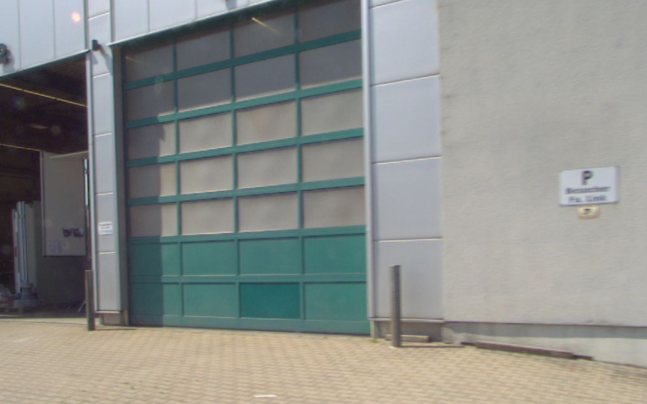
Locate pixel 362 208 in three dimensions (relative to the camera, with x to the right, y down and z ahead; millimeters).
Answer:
(535, 101, 8956)

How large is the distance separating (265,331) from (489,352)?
348 cm

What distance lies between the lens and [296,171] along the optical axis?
9.53 meters

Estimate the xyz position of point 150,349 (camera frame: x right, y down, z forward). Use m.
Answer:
(-2.41, 1.96, 8.50)

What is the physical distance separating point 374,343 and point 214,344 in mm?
2284

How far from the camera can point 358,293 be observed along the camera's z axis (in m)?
8.95

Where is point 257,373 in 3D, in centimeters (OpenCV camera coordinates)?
(-73, 183, 685)

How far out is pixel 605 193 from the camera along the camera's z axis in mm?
7397

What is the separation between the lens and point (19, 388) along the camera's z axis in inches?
249

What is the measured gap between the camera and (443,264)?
8164 millimetres

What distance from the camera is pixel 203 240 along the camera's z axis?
10249 mm

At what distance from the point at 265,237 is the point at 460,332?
3.31 meters

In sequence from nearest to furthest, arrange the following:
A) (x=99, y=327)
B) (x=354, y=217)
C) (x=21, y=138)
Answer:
(x=354, y=217) → (x=99, y=327) → (x=21, y=138)

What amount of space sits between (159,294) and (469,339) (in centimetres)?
534

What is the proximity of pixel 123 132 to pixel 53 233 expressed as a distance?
16.5ft

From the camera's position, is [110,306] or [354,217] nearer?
[354,217]

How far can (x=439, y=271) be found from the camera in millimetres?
8179

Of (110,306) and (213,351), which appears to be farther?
(110,306)

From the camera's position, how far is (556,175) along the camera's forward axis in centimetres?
763

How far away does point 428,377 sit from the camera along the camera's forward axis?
6.44m

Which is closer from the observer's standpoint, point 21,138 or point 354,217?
point 354,217

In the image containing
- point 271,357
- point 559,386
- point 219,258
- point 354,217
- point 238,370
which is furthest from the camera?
point 219,258

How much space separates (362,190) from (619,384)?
4037 mm
